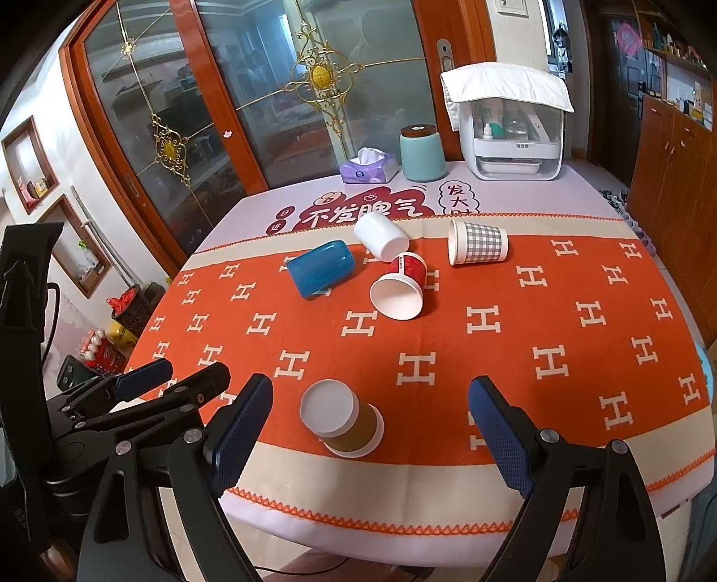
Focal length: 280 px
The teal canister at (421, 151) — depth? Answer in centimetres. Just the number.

58.5

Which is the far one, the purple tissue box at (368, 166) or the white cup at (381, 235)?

purple tissue box

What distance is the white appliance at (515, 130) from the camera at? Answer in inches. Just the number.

19.4

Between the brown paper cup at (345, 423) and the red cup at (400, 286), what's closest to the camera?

brown paper cup

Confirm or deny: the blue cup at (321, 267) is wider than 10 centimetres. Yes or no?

No.

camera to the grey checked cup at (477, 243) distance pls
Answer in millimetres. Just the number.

382

